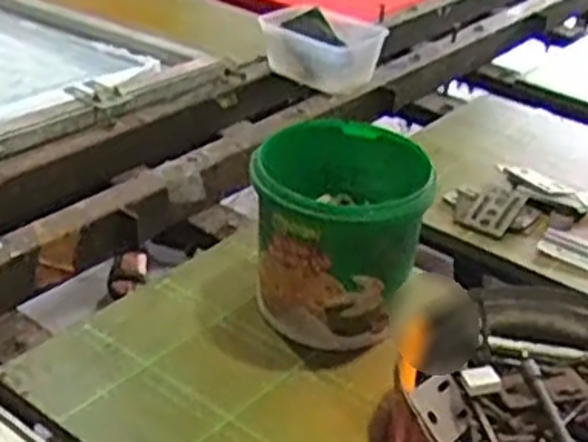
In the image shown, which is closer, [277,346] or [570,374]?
[570,374]

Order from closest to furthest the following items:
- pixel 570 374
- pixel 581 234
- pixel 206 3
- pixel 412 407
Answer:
pixel 412 407 < pixel 570 374 < pixel 581 234 < pixel 206 3

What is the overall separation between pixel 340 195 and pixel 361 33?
0.437 meters

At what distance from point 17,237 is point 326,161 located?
315mm

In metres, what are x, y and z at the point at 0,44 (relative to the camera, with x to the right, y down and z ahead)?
(-0.438, -0.264, 1.360)

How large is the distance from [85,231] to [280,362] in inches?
10.38

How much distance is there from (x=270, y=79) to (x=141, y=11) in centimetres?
70.4

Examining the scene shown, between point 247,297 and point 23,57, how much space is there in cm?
62.6

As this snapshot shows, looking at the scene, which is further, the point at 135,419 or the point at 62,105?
the point at 62,105

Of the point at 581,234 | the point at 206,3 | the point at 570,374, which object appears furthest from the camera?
the point at 206,3

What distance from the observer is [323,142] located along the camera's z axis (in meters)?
0.887

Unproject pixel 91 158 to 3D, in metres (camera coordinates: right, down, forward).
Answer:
(-0.247, -0.076, 1.110)

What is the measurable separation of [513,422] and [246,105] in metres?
0.687

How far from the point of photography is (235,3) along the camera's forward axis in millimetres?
1755

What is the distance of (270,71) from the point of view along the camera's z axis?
1.307 meters

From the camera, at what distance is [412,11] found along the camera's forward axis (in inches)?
60.44

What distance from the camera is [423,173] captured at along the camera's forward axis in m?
0.843

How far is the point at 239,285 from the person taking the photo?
0.909 metres

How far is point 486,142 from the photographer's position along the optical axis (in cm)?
130.0

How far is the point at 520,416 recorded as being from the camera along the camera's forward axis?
0.725 meters

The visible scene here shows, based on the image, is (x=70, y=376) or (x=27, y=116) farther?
(x=27, y=116)

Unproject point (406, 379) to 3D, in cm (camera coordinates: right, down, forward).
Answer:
(8.9, 12.6, 71.6)

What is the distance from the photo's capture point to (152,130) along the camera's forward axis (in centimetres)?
114.3
